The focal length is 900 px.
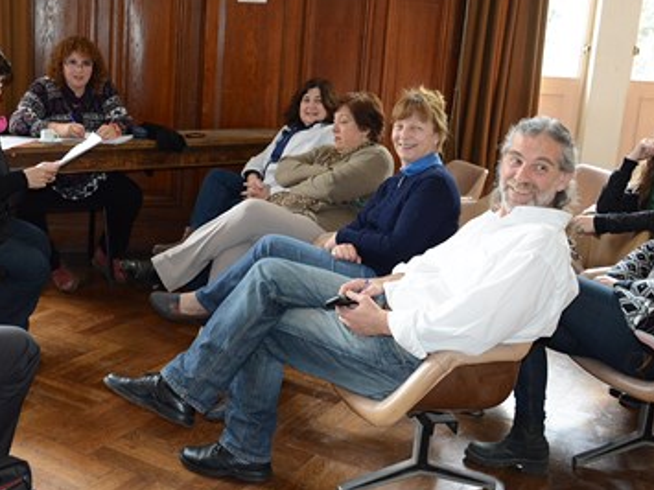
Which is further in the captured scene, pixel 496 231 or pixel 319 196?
pixel 319 196

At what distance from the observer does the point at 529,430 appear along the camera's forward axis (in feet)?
9.14

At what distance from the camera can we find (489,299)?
2.12 meters

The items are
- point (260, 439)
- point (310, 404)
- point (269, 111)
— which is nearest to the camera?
point (260, 439)

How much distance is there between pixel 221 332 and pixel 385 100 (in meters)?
3.58

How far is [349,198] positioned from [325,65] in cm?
201

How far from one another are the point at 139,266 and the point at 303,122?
1046mm

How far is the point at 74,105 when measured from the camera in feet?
14.0

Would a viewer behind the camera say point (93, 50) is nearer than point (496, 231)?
No

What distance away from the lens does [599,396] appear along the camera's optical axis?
11.4 feet

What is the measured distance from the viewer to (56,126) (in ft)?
13.2

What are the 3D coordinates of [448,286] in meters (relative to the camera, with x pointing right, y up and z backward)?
(0.30, -0.10, -2.29)

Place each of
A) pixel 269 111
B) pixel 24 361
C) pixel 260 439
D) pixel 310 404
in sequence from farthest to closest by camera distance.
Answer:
1. pixel 269 111
2. pixel 310 404
3. pixel 260 439
4. pixel 24 361

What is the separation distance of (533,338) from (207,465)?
972mm

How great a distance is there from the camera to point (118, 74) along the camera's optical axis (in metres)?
4.98

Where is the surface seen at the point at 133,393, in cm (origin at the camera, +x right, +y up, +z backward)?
(-62, -48, -288)

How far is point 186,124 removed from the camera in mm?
5199

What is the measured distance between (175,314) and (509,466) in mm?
1278

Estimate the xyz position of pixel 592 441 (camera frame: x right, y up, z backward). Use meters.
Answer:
(0.87, -0.65, -3.07)

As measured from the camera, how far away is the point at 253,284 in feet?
8.15

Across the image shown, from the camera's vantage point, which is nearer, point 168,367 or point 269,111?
point 168,367

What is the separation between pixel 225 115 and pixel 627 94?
10.9 feet

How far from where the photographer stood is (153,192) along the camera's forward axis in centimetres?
518
